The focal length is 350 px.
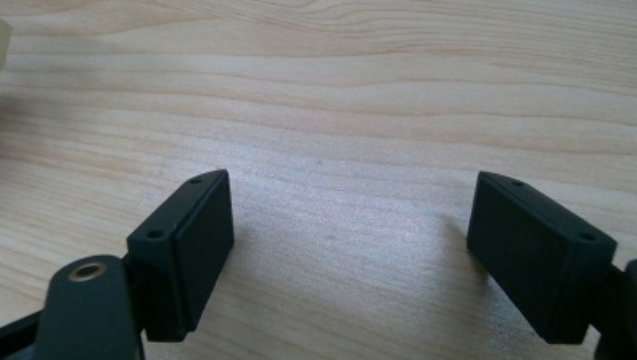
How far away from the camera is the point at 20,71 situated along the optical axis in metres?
0.137

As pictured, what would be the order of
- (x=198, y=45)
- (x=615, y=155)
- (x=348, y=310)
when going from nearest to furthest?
1. (x=348, y=310)
2. (x=615, y=155)
3. (x=198, y=45)

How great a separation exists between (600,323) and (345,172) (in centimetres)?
7.3

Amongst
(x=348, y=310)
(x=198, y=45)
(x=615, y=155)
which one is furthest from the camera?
(x=198, y=45)

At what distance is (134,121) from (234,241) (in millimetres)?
61

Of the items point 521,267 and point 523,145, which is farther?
point 523,145

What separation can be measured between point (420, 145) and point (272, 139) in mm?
51

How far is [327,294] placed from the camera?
95 mm

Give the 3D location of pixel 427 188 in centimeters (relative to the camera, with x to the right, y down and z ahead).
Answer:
(3.4, 0.3, 11.0)

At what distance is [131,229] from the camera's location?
0.344ft

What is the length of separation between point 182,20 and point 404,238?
12.9 cm

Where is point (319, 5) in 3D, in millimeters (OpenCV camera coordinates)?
(0, -77, 155)

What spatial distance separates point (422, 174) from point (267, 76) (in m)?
0.069

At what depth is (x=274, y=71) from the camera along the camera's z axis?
5.34 inches

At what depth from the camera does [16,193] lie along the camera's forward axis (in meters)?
0.111

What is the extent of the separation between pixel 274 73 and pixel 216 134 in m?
0.034

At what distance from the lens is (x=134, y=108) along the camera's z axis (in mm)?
127

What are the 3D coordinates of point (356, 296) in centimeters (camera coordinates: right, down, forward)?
(1.0, 3.2, 9.5)

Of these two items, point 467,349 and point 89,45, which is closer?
point 467,349

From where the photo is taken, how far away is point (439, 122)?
123mm

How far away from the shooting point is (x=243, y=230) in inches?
4.11

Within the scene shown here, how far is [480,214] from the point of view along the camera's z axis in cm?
8.5

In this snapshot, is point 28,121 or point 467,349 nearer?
point 467,349
